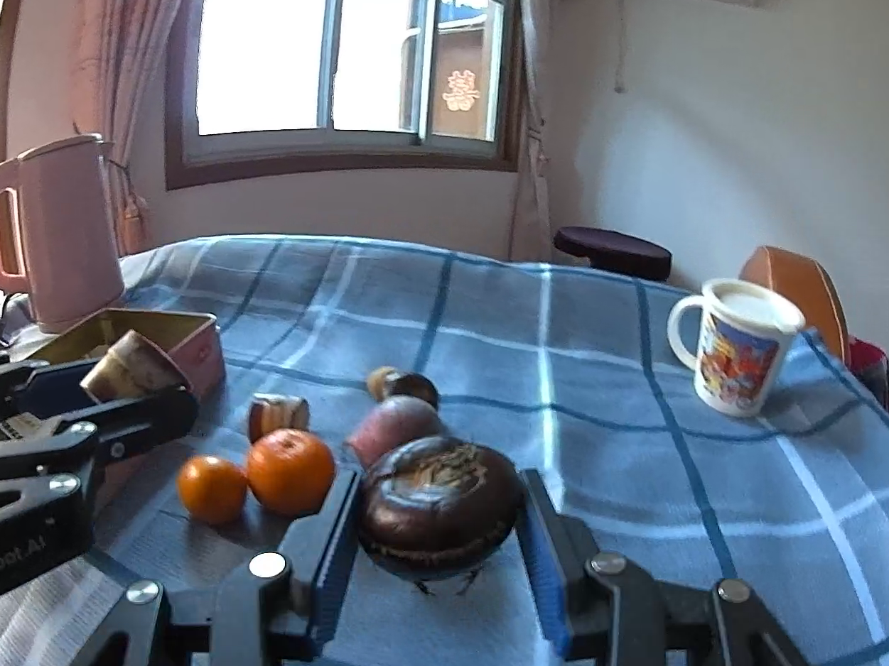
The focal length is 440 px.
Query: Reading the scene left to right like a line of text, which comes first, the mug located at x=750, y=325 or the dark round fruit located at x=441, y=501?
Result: the dark round fruit
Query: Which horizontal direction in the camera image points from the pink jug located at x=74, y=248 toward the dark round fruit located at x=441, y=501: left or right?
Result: right
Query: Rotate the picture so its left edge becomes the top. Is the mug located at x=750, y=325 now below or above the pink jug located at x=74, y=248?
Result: below
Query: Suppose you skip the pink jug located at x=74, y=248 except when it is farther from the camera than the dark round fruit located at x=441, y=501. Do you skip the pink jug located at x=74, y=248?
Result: no
